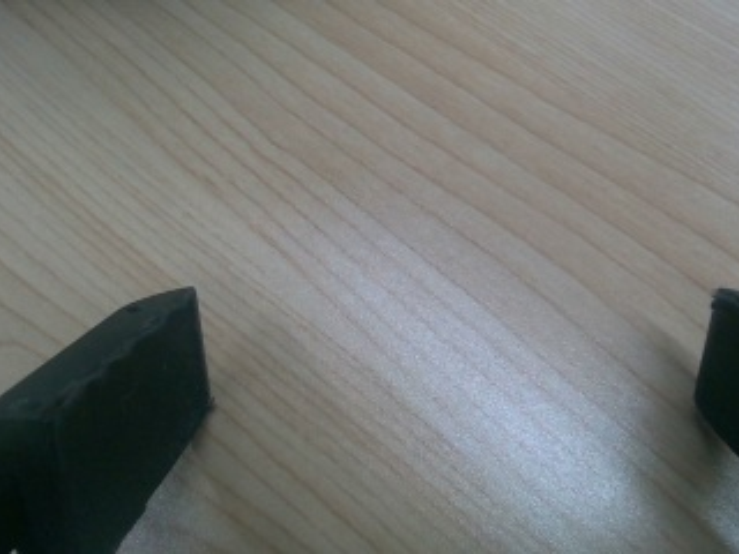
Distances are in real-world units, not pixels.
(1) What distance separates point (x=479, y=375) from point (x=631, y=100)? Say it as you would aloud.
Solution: Eighty-five millimetres
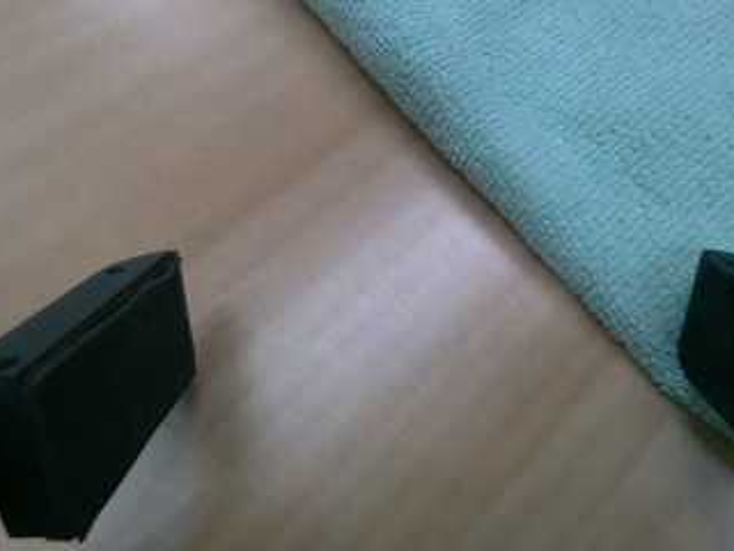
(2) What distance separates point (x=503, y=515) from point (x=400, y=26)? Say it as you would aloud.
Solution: Ninety-eight millimetres
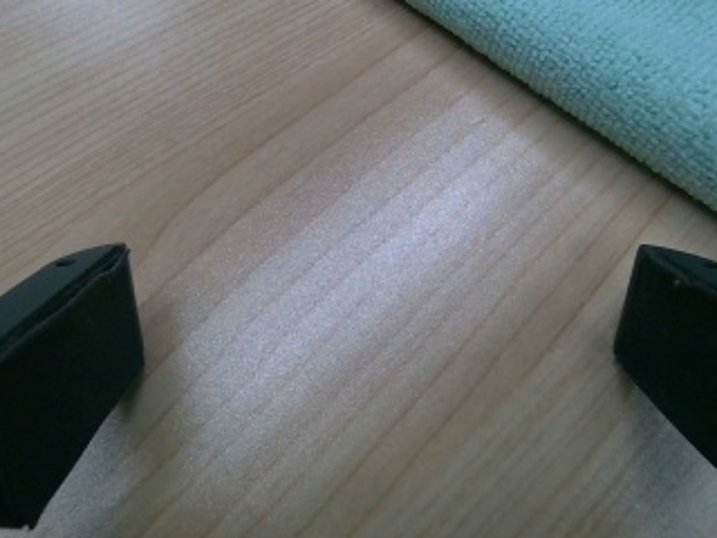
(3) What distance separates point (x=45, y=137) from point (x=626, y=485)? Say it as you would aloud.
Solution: One hundred forty-four millimetres
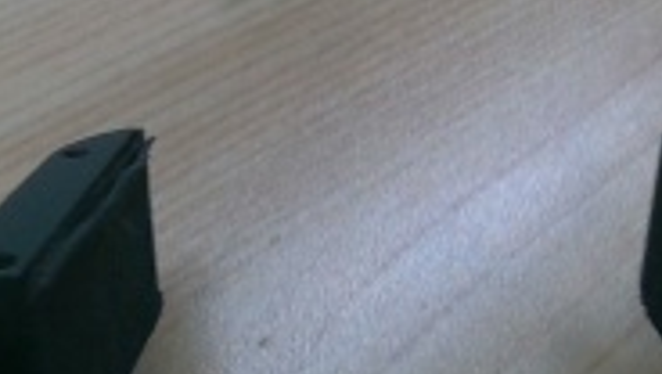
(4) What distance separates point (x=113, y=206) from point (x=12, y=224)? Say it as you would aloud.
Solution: Eleven millimetres
